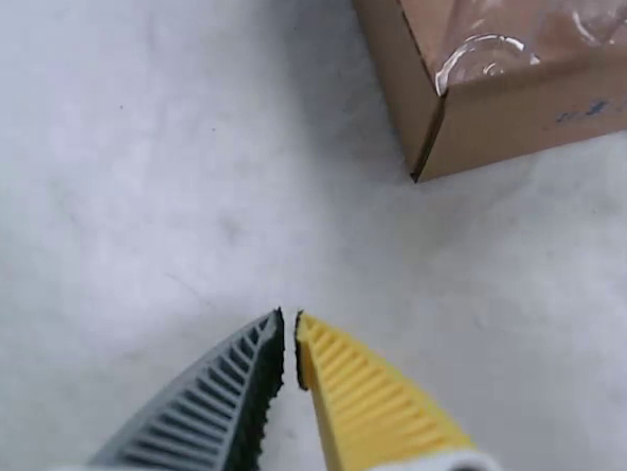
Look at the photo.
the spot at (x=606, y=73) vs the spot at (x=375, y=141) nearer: the spot at (x=606, y=73)
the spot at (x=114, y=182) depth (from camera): 0.186 m
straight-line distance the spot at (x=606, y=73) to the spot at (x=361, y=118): 0.081 m
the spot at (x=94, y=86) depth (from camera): 0.195 m
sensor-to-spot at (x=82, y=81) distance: 0.196 m
